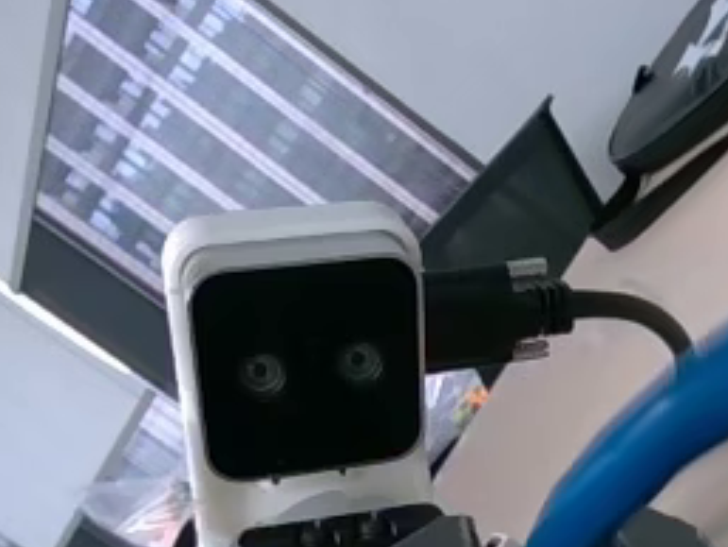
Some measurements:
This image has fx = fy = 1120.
Looking through the camera, the surface at 279,432 is about 20 cm away.
Looking through the camera, the surface at 392,264 is about 19 cm away.
Looking through the camera, the surface at 431,313 is about 22 cm away.
Looking through the camera, the surface at 293,335 is about 19 cm away.
Looking through the camera, the surface at 536,542 is about 8 cm away.
Looking through the camera, the surface at 454,333 is about 22 cm away.
The surface at 253,389 is at a depth of 20 cm.
